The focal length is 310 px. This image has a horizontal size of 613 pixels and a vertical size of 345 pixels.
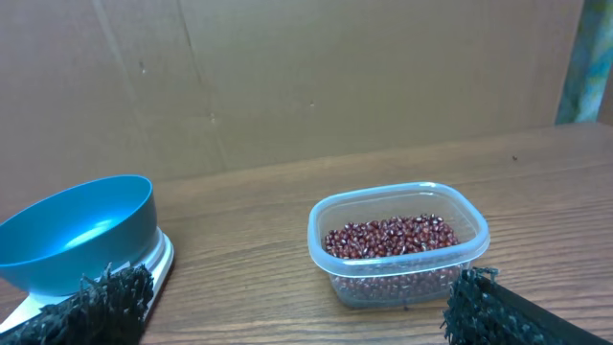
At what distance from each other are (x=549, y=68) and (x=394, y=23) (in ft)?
1.005

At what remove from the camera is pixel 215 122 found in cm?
60.5

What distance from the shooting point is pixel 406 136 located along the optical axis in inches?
24.52

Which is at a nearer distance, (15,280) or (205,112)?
(15,280)

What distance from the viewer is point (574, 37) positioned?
0.546 m

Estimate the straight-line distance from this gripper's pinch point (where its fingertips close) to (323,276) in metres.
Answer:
0.264

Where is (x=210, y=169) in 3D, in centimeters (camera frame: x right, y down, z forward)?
(-19.5, -0.4, 65.0)

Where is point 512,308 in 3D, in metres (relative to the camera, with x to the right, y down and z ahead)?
(0.047, 0.031, 0.069)

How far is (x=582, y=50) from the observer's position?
55.4 centimetres

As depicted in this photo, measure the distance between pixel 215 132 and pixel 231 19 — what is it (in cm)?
20.8

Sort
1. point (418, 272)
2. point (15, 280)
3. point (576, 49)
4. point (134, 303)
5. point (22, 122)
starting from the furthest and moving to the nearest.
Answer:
point (22, 122) → point (576, 49) → point (15, 280) → point (418, 272) → point (134, 303)

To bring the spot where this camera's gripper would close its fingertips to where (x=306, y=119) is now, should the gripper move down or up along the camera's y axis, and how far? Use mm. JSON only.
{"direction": "up", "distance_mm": 135}

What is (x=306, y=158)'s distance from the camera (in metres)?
0.640

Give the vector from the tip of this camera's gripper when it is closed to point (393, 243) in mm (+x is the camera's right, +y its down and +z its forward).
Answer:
(89, 37, 213)

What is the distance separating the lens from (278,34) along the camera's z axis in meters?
0.536

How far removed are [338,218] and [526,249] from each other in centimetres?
20.3

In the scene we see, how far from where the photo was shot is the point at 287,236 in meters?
0.420

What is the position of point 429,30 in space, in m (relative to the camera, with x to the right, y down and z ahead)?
(0.218, -0.244, 0.536)

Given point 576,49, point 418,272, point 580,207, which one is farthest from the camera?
point 576,49

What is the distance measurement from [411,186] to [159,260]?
0.308 meters

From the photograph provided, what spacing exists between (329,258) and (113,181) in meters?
0.324

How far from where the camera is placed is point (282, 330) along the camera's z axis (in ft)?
0.958

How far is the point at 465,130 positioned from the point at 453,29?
0.642 ft

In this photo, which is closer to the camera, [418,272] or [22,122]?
[418,272]

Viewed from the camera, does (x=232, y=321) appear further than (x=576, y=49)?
No

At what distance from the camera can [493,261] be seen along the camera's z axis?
325mm

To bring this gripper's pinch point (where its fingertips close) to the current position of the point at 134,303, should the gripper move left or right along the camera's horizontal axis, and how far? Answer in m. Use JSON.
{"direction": "left", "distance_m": 0.047}
